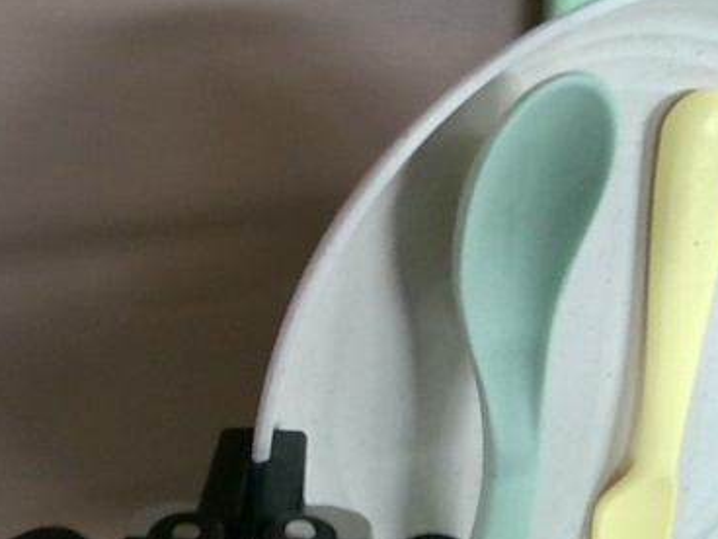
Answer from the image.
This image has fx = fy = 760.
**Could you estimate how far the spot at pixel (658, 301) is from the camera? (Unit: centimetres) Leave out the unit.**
19.4

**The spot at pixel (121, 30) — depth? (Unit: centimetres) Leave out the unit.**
23.7

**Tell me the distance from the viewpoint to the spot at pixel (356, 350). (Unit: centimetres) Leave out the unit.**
16.2

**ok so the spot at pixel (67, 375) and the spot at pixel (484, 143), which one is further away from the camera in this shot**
spot at pixel (67, 375)

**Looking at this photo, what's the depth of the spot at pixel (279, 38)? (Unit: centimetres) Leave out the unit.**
26.0

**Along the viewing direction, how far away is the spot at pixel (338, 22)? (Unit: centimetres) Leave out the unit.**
26.7

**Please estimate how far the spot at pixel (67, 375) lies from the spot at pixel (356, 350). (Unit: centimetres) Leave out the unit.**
15.1

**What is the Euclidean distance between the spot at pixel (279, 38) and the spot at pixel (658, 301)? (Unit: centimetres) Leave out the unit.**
15.1

